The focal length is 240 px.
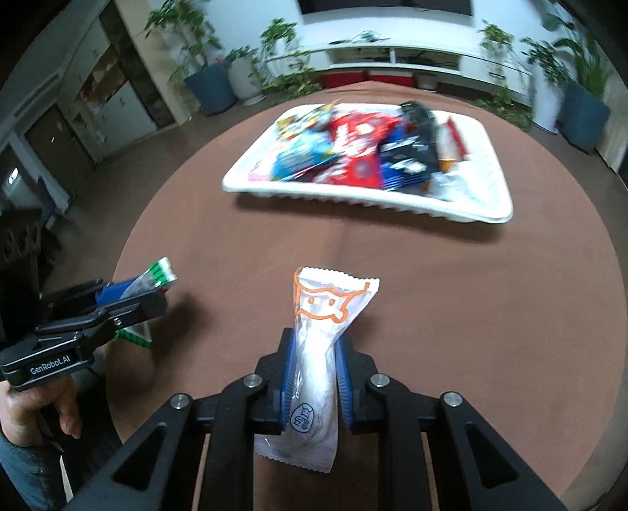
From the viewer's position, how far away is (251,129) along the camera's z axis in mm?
377

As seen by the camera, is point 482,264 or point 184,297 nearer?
point 482,264

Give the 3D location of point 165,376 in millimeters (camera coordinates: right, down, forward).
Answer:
(-129, 102, 162)

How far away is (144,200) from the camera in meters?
1.45

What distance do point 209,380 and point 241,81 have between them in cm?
225.2

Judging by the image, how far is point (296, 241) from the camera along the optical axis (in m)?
0.21

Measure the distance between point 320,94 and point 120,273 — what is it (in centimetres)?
46.3

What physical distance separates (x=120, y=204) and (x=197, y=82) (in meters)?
1.29

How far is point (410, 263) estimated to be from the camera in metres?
0.18

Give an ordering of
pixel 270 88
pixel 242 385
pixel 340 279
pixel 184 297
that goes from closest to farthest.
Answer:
pixel 242 385 → pixel 340 279 → pixel 184 297 → pixel 270 88

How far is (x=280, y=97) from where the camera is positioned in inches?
66.85

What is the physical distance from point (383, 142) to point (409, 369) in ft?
0.59

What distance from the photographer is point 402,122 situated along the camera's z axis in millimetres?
199

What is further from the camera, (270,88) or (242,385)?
(270,88)

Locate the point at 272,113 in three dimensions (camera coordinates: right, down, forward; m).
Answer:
(-0.078, -0.271, 0.401)

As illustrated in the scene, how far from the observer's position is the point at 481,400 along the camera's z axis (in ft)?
0.35

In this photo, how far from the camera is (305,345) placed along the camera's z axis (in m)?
0.10

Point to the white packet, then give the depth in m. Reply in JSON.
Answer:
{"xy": [317, 367], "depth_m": 0.090}
